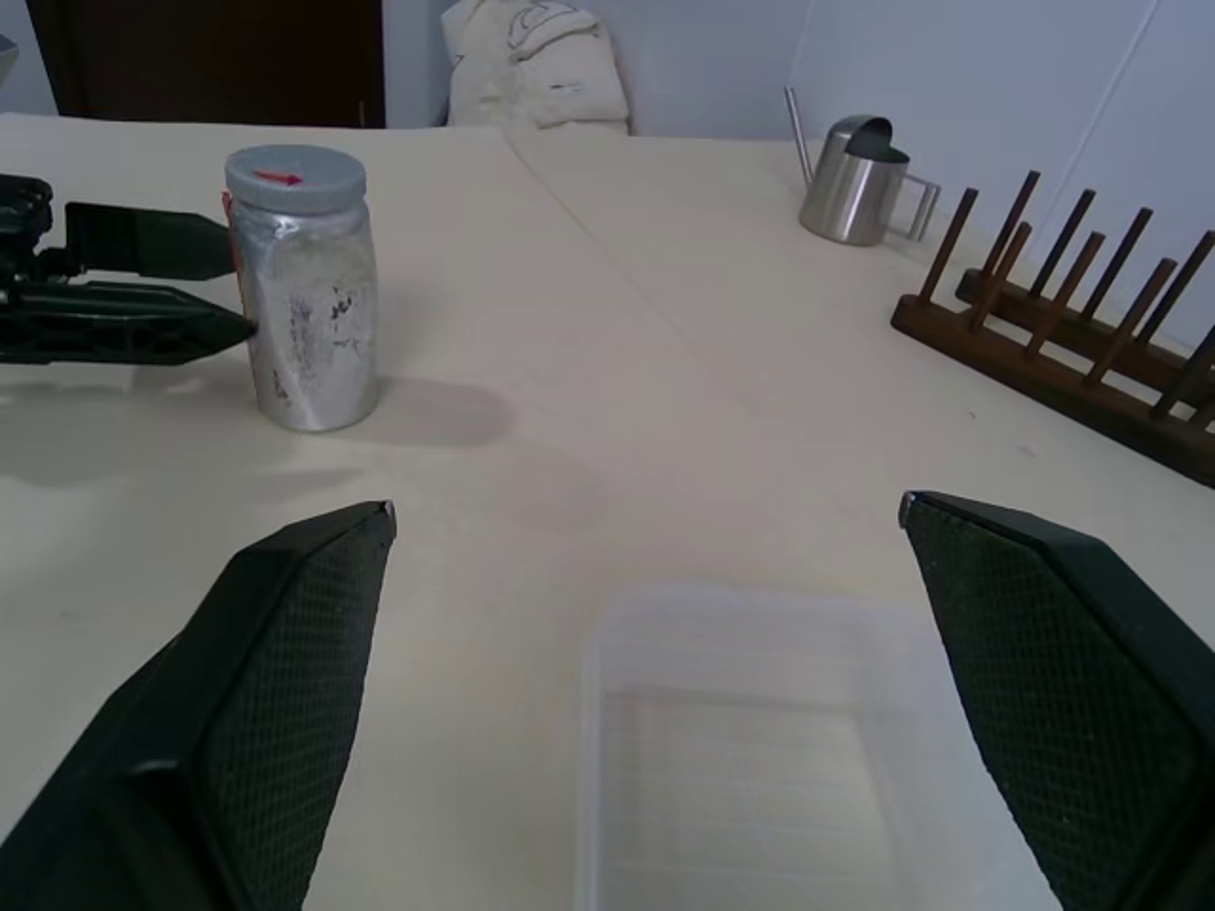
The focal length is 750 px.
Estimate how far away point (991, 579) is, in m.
0.083
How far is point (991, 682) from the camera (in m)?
0.082
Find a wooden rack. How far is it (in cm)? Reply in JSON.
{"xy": [1166, 427], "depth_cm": 40.8}
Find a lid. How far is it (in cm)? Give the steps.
Position in the image: (280, 179)
Edge pixels: (226, 179), (365, 179)
Size in the image = 365 − 226 = 139 px
Actual size ≈ 4.8 cm
Depth = focal length × actual size / size in the image = 750 × 4.8 / 139 = 25.9 cm
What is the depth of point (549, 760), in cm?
22.2
